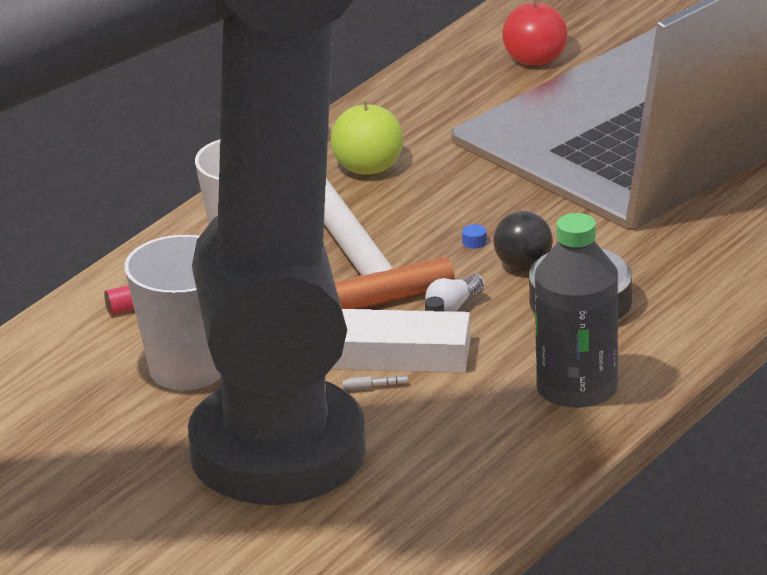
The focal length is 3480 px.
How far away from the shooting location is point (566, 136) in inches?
122.12

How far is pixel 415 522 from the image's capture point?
2636 millimetres

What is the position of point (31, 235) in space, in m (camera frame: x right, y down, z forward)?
(-0.434, -0.065, 4.289)

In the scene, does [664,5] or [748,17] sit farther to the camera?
[664,5]

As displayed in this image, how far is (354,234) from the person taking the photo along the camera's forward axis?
294.7 cm

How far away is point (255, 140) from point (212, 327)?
0.489 ft

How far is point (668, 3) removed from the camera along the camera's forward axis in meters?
3.337

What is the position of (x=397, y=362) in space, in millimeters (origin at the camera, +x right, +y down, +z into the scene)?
(11, 61, 2808)

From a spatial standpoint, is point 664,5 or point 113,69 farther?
point 113,69

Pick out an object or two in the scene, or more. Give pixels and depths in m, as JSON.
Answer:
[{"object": "bottle", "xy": [576, 318], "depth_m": 2.714}, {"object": "bulb", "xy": [455, 291], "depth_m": 2.865}]

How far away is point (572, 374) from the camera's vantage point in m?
2.743

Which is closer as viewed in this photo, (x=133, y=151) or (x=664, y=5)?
(x=664, y=5)

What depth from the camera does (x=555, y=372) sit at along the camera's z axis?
9.015 ft

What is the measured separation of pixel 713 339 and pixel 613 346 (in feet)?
0.404

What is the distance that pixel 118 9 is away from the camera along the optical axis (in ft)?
8.044

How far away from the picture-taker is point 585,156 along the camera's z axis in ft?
10.072

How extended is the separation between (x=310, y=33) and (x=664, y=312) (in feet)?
1.709

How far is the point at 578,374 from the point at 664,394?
7.7 cm
